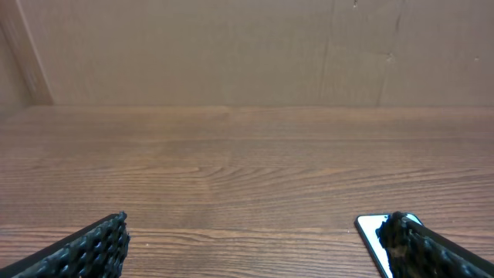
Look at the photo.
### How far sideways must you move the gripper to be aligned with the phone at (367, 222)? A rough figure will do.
My estimate is 0.15 m to the right.

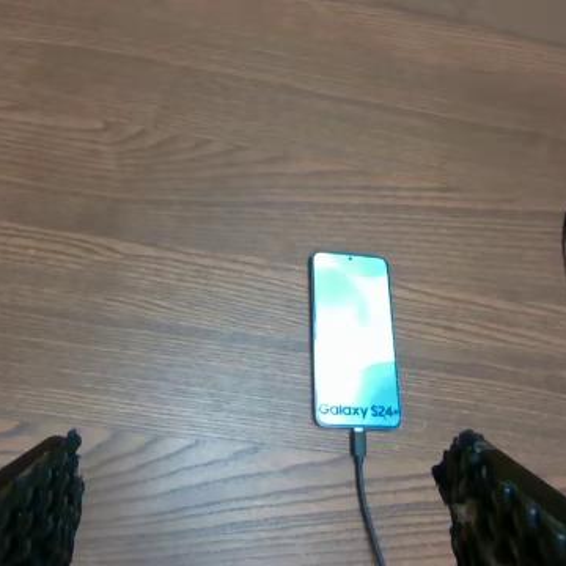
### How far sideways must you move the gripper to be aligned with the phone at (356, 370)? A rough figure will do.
My estimate is 0.10 m to the right.

